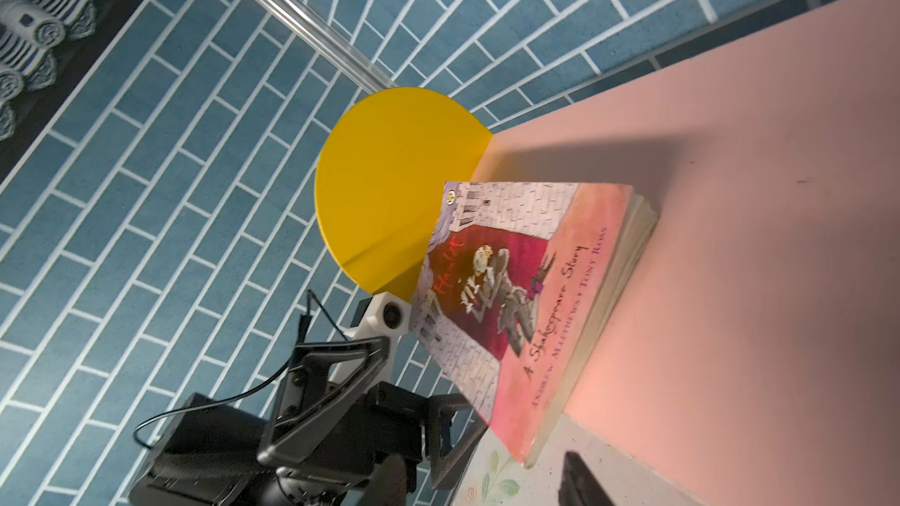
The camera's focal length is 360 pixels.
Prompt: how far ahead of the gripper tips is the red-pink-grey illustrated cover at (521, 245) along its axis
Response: 145mm more.

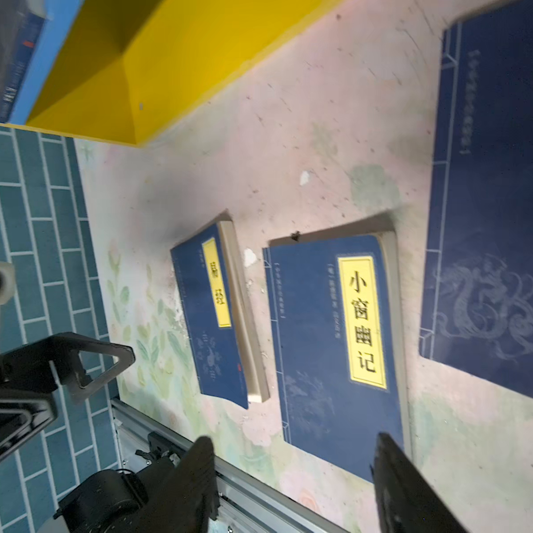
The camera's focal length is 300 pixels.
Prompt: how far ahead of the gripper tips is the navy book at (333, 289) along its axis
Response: 142mm more.

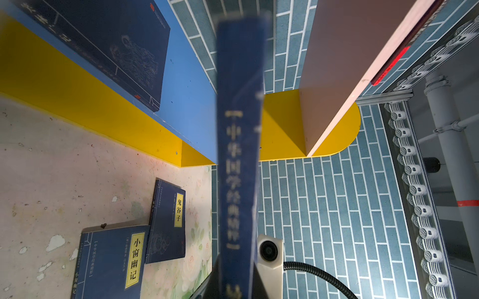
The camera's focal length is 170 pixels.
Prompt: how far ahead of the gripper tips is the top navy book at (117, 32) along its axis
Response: 146mm more.

